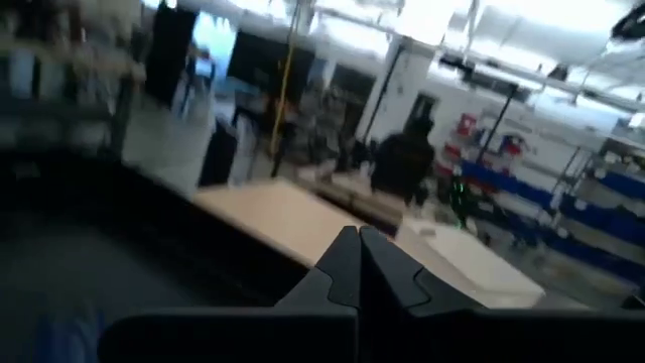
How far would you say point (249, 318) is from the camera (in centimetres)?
3.4

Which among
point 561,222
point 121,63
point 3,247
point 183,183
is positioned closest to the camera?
point 3,247

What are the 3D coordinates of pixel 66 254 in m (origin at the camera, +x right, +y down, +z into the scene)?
(-0.159, 0.044, 0.197)

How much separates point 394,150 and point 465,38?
2.810 m

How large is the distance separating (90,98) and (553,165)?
15.770 ft

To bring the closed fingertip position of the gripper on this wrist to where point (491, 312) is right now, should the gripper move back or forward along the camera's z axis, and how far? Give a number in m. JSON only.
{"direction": "back", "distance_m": 0.074}

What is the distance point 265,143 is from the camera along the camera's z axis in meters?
2.440

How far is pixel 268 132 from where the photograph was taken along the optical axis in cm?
240.6

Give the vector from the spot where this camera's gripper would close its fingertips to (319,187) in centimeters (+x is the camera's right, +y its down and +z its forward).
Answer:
(-4.1, 1.0, 188.1)

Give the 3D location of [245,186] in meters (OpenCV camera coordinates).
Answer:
(-0.356, 0.016, 1.458)

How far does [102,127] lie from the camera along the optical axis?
209.8 centimetres

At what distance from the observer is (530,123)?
4.072 metres

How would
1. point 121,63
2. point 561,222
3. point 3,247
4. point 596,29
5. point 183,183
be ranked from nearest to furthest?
point 3,247 → point 121,63 → point 183,183 → point 596,29 → point 561,222

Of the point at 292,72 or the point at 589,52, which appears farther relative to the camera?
the point at 589,52

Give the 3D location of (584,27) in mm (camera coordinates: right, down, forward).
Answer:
(2890, -1726, 3596)

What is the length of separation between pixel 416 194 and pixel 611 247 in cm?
316.9

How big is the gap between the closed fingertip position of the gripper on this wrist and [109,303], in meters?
0.153

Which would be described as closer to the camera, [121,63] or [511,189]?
[121,63]

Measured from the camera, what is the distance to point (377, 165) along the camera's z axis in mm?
2257

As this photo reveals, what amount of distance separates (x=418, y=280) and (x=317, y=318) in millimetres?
39

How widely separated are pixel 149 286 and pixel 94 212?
90 millimetres

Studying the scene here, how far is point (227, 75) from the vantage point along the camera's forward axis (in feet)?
8.412

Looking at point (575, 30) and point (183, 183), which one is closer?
point (183, 183)

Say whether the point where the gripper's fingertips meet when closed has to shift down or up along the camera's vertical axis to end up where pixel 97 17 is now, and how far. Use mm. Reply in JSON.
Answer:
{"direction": "up", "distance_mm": 954}

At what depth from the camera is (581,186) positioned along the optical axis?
3.969 meters

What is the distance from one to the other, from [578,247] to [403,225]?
399.1 centimetres

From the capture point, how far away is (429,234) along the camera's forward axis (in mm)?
1136
